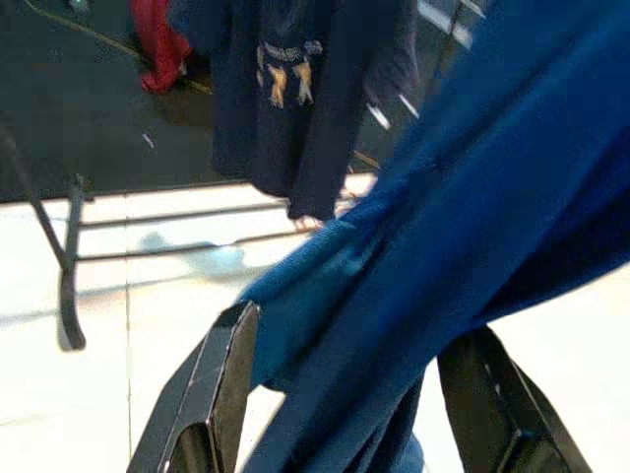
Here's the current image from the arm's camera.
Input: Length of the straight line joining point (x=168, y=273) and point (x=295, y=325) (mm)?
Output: 926
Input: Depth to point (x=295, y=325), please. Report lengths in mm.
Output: 113
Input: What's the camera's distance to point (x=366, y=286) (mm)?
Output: 97
